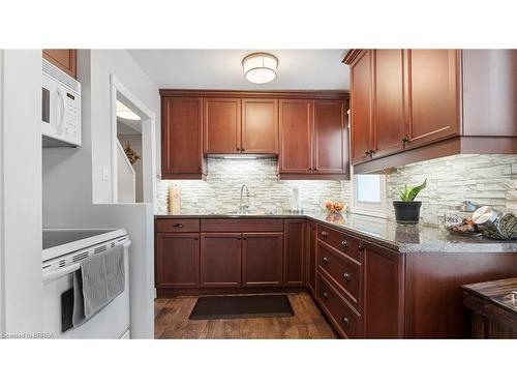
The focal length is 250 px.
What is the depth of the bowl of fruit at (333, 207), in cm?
302.7
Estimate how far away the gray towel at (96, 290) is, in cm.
116.5
